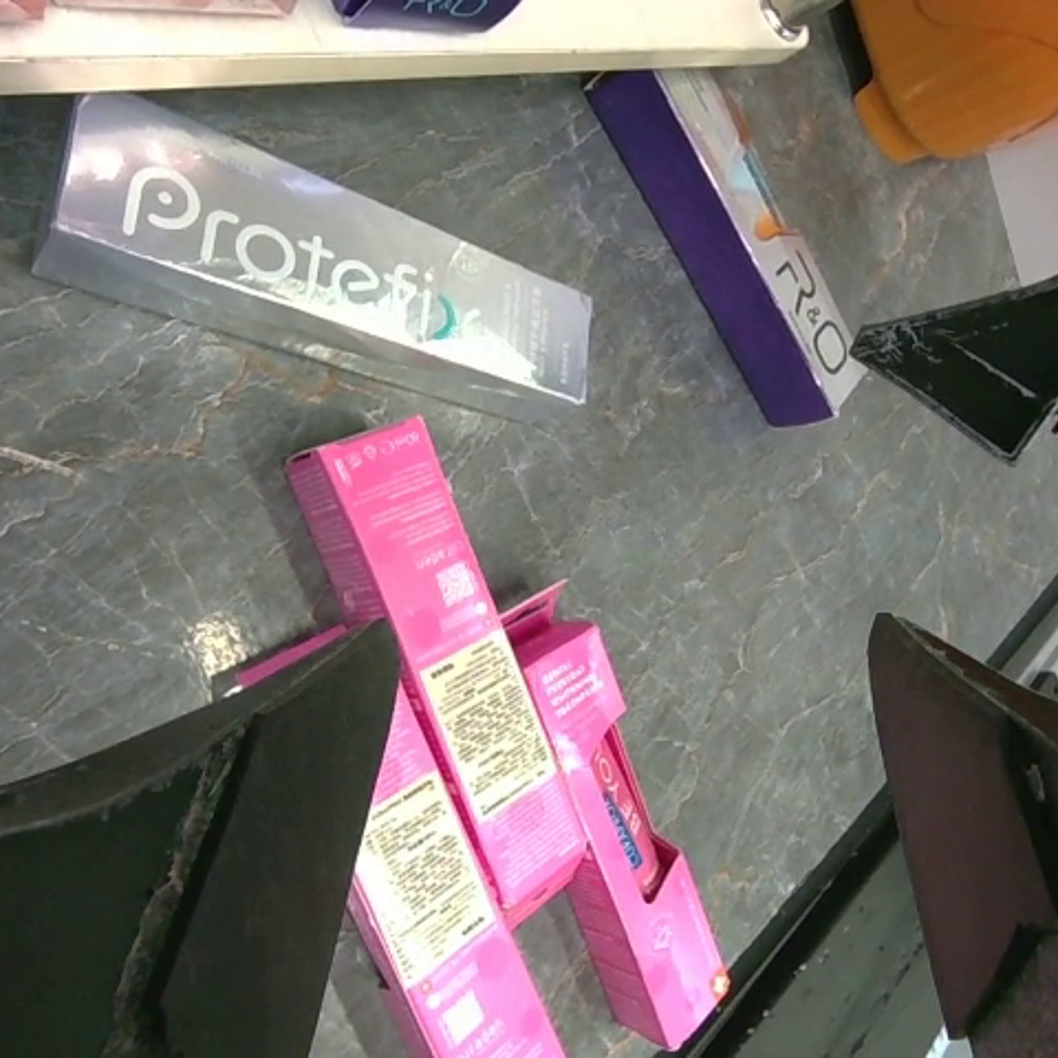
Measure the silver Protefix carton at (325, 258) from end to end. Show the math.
True span ~ 16.6 cm
Edges: (60, 178), (587, 338)
Span in the image = sqrt((587 - 60)**2 + (338 - 178)**2) = 551 px
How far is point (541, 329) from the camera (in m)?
0.308
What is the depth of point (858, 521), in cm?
50.7
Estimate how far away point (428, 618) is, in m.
0.271
